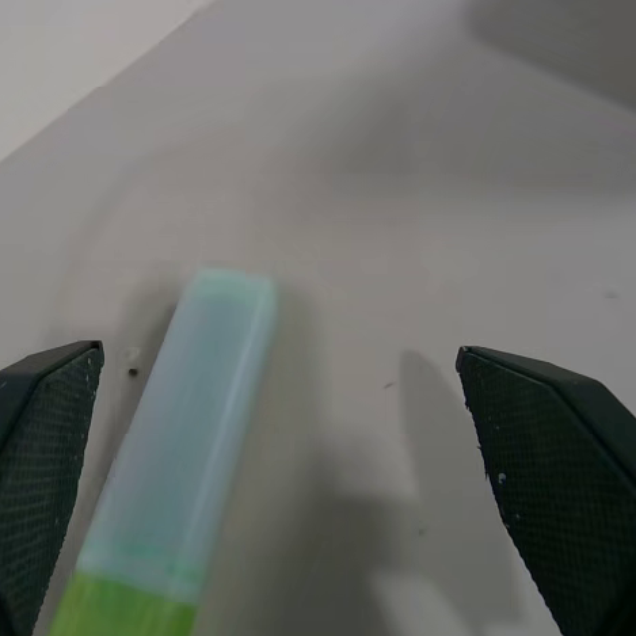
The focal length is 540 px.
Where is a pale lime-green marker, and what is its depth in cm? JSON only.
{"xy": [132, 595], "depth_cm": 10.5}
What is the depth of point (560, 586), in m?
0.07
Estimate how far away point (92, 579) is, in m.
0.11
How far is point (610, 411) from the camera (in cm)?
6.9
